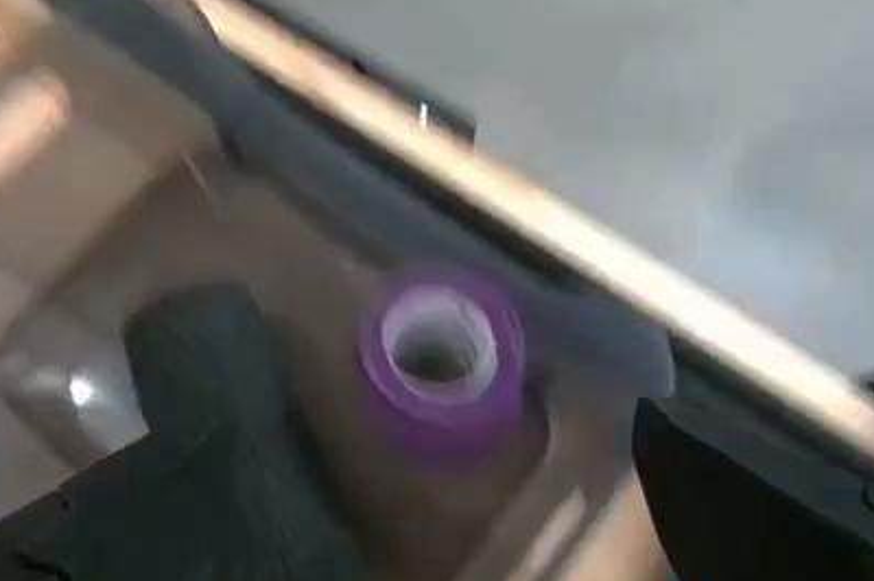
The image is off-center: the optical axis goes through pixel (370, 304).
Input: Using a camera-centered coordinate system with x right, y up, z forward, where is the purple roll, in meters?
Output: (0.015, -0.008, 0.192)
